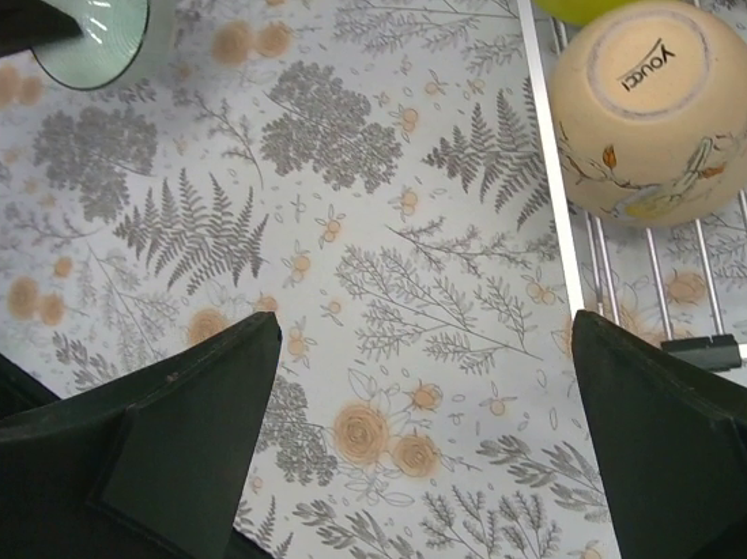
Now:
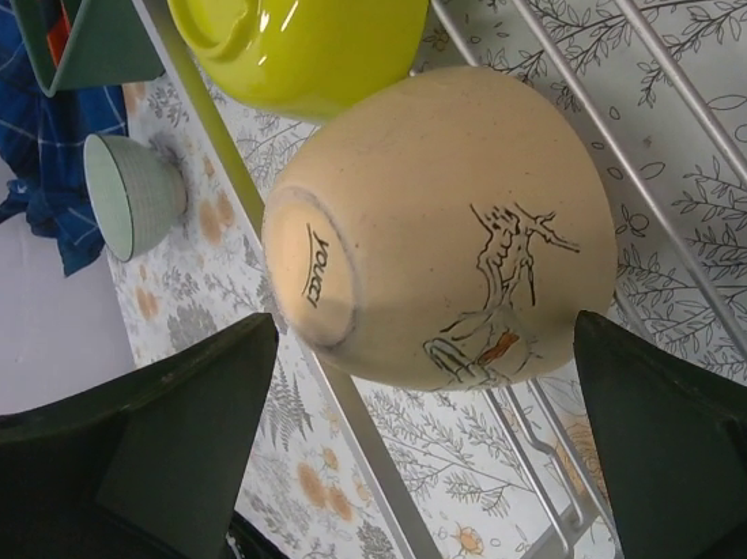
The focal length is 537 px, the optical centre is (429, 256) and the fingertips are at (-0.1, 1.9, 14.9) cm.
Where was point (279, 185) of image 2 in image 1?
[651, 8]
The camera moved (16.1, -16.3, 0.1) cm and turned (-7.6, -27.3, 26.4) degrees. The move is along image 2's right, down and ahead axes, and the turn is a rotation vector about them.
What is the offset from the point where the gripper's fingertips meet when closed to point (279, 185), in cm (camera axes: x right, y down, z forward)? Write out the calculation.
In image 1: (651, 8)
Lens distortion: small
Without the rotation = (651, 8) rotated by (7.6, 27.3, -26.4) degrees = (845, -378)
Disparity in x = 845 - 279 = 566 px
Pixels from centre = 845 - 429 = 416 px
Depth = (focal length * move right - pixels from centre * move ahead) / disparity = (537 * 16.1 - 416 * 0.1) / 566 = (8645.7 - 41.6) / 566 = 8604.1 / 566 = 15.2 cm
Right of the camera = (x - centre x) * depth / focal length = (279 - 429) * 15.2 / 537 = -4.2 cm
Down from the camera = (y - centre y) * depth / focal length = (185 - 256) * 15.2 / 537 = -2.0 cm
Offset = (right, down, depth) - fingertips = (-4.2, -2.0, 15.2) - (-0.1, 1.9, 14.9) = (-4.1, -3.9, 0.3) cm
Between the fingers? no
